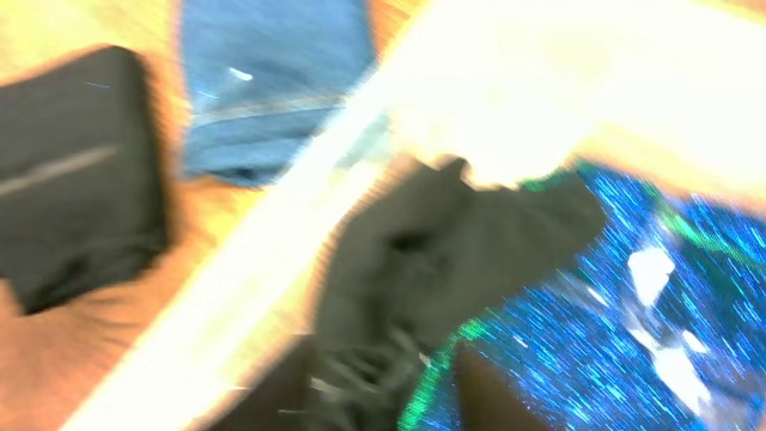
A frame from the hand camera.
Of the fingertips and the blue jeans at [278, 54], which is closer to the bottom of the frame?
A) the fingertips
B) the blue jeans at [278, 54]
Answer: A
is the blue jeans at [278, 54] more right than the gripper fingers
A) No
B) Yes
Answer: A
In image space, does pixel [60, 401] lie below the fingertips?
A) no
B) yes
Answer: B
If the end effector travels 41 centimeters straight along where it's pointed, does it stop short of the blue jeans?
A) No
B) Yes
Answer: A
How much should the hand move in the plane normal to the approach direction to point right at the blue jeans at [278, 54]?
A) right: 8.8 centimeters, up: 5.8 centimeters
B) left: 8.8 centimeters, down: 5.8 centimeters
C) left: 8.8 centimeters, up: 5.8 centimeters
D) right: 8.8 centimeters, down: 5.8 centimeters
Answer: C
